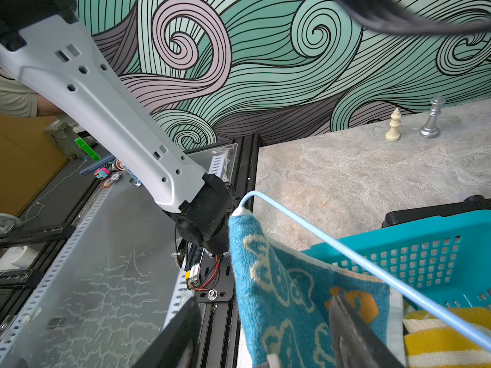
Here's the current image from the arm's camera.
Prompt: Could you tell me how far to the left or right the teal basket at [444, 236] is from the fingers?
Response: right: 190 mm

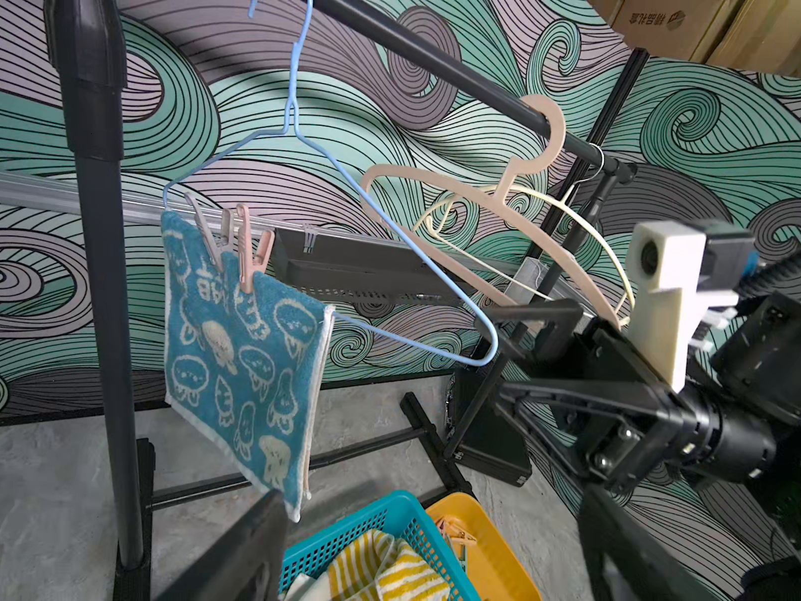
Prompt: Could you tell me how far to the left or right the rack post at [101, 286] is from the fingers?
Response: left: 255 mm

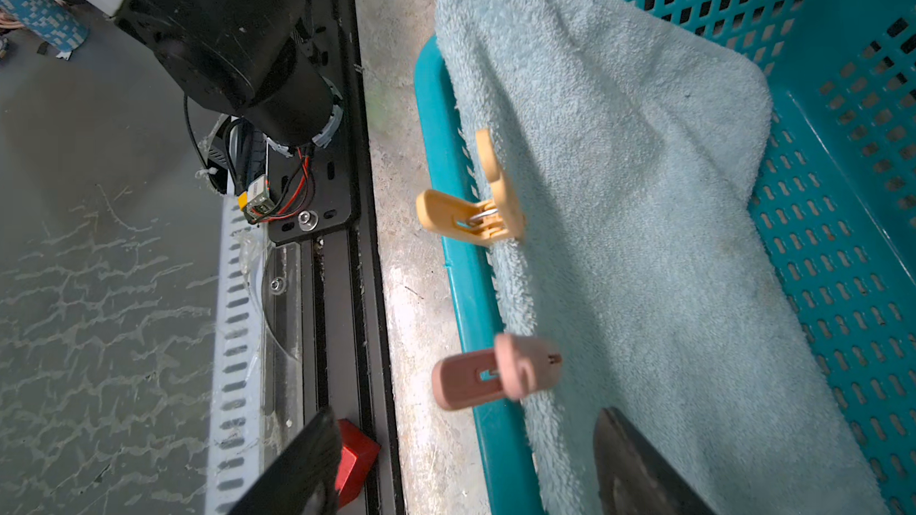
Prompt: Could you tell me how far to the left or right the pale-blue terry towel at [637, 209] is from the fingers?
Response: right: 90 mm

